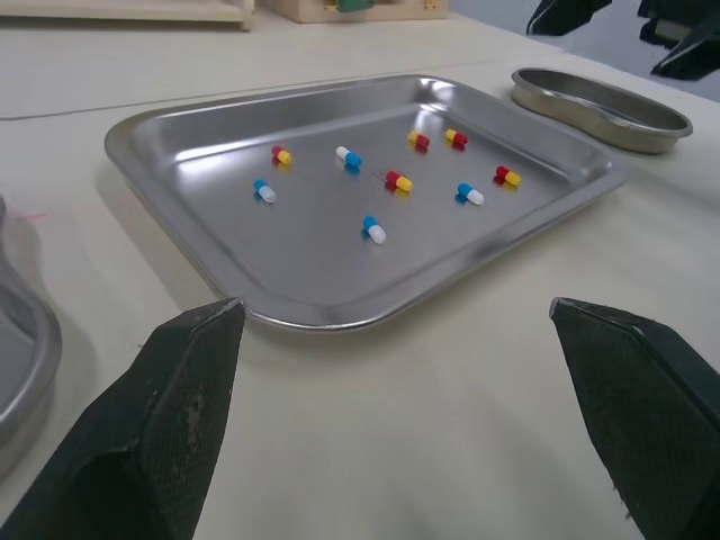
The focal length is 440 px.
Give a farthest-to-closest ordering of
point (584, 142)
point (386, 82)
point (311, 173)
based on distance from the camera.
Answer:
point (386, 82) → point (584, 142) → point (311, 173)

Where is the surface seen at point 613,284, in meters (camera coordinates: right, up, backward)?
(0.136, -0.009, -0.241)

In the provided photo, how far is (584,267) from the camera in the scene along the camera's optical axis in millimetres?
249

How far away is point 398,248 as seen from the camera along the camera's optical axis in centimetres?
24.3

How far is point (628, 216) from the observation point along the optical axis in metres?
0.30

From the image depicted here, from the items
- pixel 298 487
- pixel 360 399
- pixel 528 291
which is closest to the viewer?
pixel 298 487

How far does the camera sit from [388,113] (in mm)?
394

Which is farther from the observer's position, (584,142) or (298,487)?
(584,142)

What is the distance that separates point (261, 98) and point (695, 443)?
1.037ft

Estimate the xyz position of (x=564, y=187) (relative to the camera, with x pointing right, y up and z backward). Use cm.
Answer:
(14.8, 5.9, -32.7)

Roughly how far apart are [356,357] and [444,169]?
0.20 m

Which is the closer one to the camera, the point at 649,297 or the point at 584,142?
the point at 649,297

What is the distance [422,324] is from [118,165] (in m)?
0.17

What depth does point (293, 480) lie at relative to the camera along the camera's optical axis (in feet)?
0.45

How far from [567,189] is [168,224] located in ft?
0.89

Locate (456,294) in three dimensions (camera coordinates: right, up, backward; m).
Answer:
(0.045, -0.013, -0.214)

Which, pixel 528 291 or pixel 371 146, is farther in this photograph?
pixel 371 146

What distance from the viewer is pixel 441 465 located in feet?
0.48

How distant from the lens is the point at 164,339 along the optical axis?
0.07 meters

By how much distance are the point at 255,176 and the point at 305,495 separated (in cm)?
20.0

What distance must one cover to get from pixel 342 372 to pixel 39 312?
105 millimetres

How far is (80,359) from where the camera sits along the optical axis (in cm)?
15.6

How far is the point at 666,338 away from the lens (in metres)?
0.07
